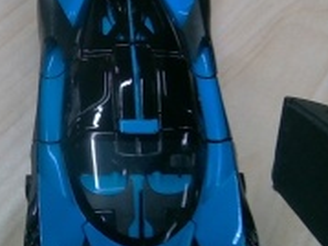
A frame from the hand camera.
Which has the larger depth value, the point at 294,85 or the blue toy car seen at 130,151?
the point at 294,85
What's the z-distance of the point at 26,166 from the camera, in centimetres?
14.0 cm
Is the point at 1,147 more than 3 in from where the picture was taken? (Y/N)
Y
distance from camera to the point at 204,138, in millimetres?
127 mm
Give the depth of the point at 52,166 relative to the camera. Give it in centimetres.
11.6 cm
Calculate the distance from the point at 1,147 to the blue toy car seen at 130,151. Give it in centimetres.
5.4 cm
